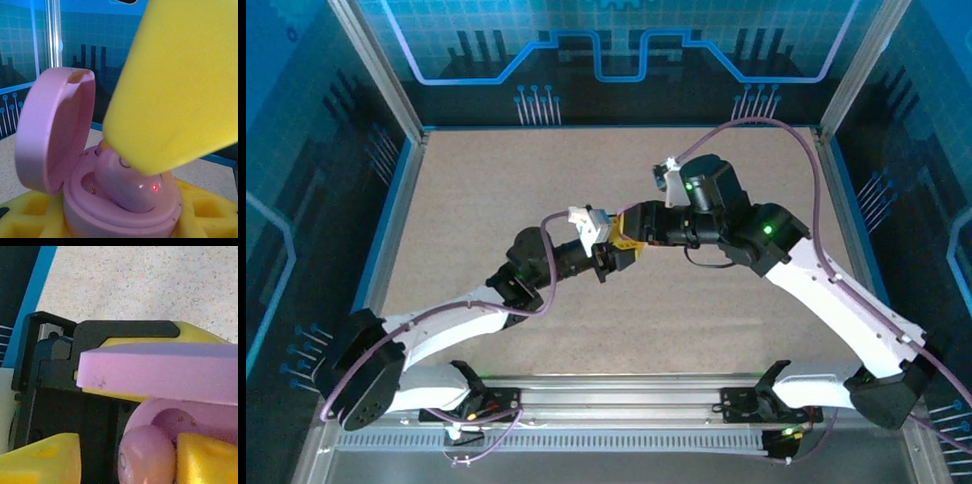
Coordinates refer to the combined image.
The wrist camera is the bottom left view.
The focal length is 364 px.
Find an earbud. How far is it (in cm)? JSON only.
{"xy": [146, 461], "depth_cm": 9.1}
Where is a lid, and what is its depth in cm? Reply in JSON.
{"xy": [214, 376], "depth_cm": 6.1}
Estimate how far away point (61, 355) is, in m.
0.132
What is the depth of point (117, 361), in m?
0.072
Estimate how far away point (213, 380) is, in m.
0.061
